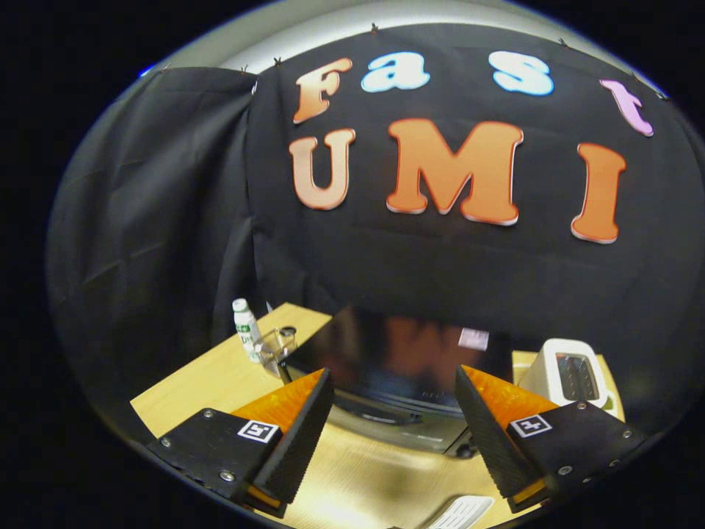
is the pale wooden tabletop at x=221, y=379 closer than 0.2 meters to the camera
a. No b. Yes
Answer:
a
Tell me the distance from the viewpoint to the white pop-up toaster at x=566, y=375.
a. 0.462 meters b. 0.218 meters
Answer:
b
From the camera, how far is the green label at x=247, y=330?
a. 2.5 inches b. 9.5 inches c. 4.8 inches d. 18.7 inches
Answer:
d
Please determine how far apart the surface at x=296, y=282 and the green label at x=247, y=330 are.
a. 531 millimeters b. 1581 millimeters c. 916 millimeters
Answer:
a
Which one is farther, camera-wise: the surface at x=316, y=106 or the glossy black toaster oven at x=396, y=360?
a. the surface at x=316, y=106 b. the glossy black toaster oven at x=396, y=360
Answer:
a
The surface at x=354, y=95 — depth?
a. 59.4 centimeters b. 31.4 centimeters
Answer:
a
